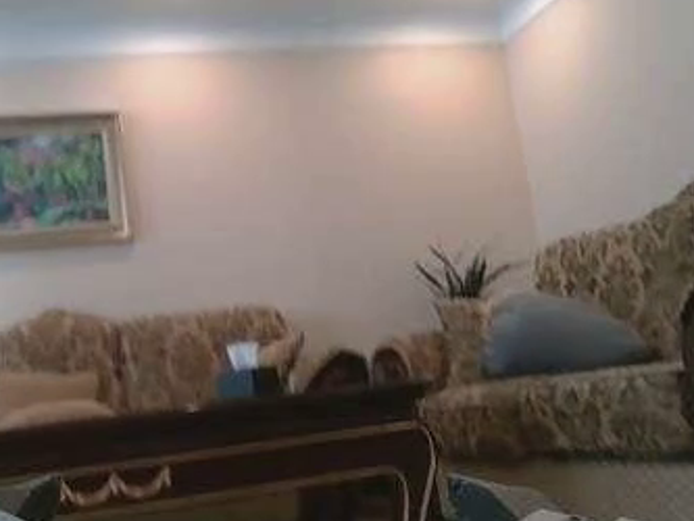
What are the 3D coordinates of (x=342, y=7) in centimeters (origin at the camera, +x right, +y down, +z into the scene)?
(-3.6, -135.3, 448.6)

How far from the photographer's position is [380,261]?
4.295 meters

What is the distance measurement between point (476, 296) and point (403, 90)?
1245 millimetres

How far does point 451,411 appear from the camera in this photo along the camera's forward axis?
8.299ft

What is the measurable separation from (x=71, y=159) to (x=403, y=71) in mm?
1867

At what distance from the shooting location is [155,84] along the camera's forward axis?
408.9cm

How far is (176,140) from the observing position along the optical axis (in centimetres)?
406.4

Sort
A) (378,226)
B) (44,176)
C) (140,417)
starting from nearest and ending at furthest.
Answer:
1. (140,417)
2. (44,176)
3. (378,226)

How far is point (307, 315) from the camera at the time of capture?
409.4 centimetres

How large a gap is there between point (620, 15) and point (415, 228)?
4.443ft

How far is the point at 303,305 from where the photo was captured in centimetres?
409.7

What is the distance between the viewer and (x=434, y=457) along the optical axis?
6.228ft

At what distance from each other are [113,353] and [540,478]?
199.5 cm

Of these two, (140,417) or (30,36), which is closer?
(140,417)

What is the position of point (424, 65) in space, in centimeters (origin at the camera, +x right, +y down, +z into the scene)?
(40.5, -106.7, 466.1)

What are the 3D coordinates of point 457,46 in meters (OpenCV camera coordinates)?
(0.596, -1.188, 4.767)

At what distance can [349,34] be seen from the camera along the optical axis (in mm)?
4537

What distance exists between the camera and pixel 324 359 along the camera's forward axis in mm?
3076

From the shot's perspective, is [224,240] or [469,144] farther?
[469,144]

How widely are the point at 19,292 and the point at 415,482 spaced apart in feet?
8.083

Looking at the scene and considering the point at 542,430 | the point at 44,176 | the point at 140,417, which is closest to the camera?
the point at 140,417

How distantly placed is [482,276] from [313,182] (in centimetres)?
96.7

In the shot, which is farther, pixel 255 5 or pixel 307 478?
pixel 255 5
